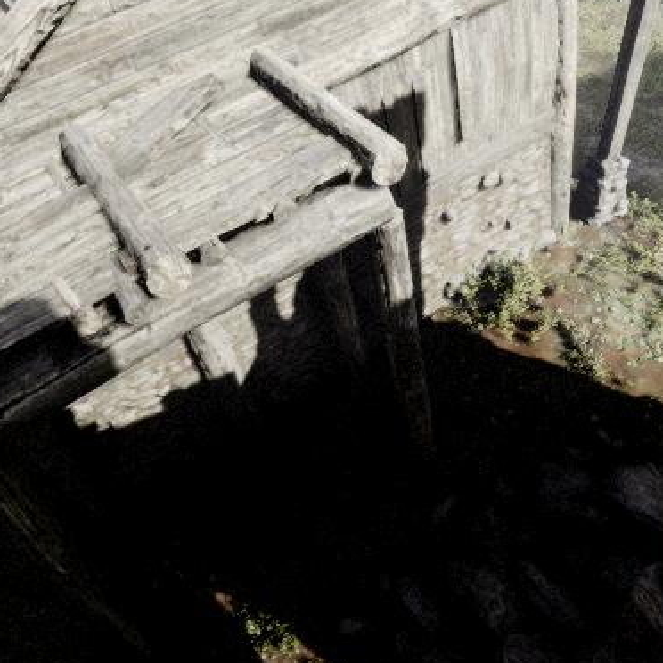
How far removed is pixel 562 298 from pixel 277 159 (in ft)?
23.1

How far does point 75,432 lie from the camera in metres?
7.84

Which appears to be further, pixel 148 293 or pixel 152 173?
pixel 152 173

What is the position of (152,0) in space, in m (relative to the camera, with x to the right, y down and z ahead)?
(-1.79, -3.29, 5.37)

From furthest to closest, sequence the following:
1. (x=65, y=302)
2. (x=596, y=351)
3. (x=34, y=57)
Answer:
(x=596, y=351), (x=34, y=57), (x=65, y=302)

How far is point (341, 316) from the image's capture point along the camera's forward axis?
8979mm

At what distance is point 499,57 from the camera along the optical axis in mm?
8215

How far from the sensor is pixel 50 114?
5512 mm

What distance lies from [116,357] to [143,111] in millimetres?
2822

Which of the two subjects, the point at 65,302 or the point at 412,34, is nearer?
the point at 65,302

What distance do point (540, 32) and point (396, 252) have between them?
15.9ft

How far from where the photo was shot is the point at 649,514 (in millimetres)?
7772

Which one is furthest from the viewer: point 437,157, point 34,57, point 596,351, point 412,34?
point 596,351

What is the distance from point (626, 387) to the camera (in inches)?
369

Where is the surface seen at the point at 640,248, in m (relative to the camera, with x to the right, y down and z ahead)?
(5.77, -1.60, 11.28)

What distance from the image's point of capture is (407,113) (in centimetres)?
791

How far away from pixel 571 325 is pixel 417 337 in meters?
4.49

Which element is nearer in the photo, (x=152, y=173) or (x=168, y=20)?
(x=152, y=173)

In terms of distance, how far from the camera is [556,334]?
33.5ft

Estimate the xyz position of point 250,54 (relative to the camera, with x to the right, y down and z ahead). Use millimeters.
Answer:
(-927, -3134, 6220)

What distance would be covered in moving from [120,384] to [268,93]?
14.3ft

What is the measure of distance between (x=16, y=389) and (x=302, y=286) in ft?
15.7

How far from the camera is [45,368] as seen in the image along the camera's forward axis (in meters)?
4.58
